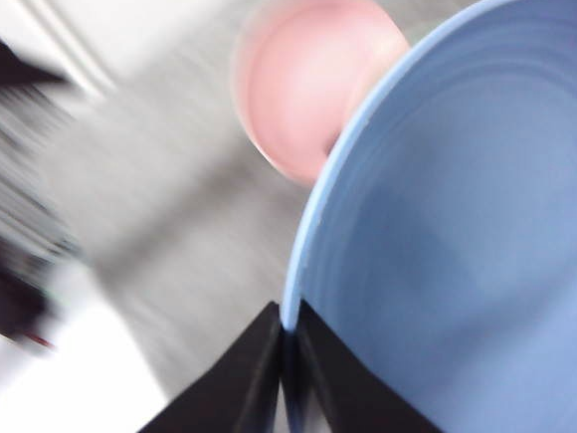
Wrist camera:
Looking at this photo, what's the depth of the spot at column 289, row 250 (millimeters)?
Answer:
About 488 millimeters.
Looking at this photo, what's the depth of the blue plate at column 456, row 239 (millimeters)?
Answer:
About 172 millimeters.
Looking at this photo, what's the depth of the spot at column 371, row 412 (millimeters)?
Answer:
About 71 millimeters.
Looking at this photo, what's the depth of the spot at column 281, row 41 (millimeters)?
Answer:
About 468 millimeters.
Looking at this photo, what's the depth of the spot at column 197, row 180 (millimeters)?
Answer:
About 602 millimeters.
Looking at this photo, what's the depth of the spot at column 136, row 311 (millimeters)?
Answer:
About 514 millimeters.
